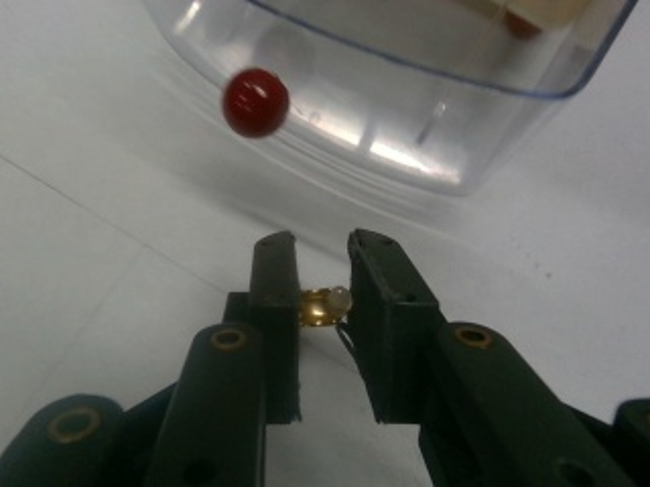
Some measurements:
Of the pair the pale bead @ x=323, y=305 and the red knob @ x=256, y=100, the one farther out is the red knob.
